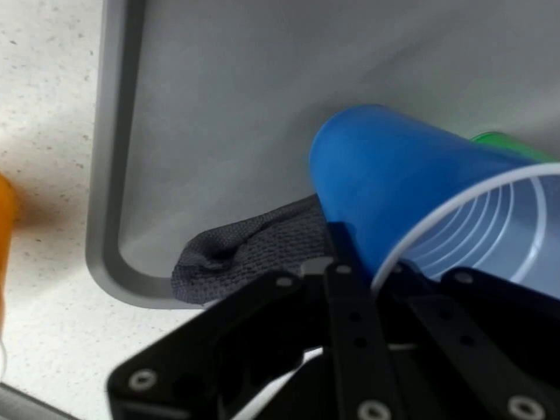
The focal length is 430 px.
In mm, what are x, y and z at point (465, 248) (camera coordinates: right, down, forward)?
(86, 18, 200)

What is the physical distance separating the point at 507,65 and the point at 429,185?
0.231m

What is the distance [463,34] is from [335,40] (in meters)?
0.091

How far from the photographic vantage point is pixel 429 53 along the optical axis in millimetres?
284

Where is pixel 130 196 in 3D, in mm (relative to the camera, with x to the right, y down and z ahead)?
(-101, -9, 283)

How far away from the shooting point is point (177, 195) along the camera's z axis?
0.292 metres

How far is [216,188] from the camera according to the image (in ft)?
0.978

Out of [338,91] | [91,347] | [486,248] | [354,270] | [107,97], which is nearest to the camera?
[354,270]

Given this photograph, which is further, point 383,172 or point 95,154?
point 95,154

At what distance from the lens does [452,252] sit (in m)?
0.204

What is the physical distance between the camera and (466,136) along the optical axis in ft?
1.101

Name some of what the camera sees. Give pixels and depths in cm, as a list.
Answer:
- dark cloth (252, 251): 29.9 cm
- grey tray (217, 146): 28.0 cm

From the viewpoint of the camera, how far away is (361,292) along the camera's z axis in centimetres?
11.0

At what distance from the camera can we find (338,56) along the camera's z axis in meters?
0.267

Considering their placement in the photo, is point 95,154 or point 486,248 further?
point 95,154

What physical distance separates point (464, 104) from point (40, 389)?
1.386 feet

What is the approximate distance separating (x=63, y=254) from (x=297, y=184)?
0.572 ft

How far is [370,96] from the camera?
0.290 m
